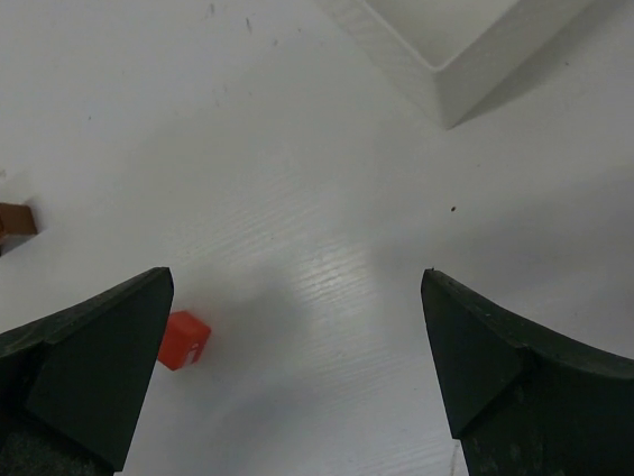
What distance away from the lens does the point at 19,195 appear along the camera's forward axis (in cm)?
39.8

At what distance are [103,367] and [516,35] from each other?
226 millimetres

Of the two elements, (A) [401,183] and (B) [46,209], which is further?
(B) [46,209]

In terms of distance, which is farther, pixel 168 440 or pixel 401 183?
pixel 168 440

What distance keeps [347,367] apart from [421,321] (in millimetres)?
59

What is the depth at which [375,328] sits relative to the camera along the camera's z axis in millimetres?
292

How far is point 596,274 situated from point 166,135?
1.031 feet

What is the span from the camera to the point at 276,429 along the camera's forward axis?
0.312 metres

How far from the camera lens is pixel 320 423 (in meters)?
0.302

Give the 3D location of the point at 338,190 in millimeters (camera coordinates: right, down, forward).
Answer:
(14, -33, 302)

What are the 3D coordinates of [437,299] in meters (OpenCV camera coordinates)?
(0.036, 0.018, 0.133)

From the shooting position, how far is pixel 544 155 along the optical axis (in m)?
0.262

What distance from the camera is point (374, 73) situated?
29.7 centimetres

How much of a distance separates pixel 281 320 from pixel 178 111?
183mm

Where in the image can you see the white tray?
(392,53)

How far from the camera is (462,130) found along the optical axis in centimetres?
27.7

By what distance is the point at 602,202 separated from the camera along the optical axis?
0.252 metres

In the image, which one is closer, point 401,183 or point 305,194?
point 401,183
